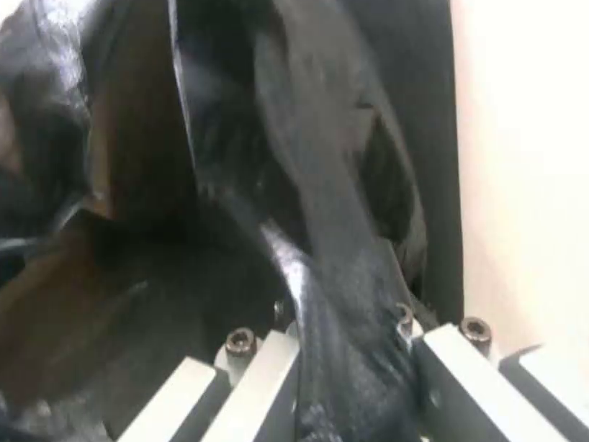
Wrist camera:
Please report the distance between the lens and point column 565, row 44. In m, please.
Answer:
The depth is 0.232 m.
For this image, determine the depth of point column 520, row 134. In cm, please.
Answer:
25.1 cm from the camera.
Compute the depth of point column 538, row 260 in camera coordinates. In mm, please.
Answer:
It's roughly 270 mm from the lens.
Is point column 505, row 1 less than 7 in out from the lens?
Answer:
No.
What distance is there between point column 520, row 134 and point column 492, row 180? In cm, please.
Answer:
Approximately 3.1 cm.
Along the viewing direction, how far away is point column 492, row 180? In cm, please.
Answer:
About 26.1 cm.
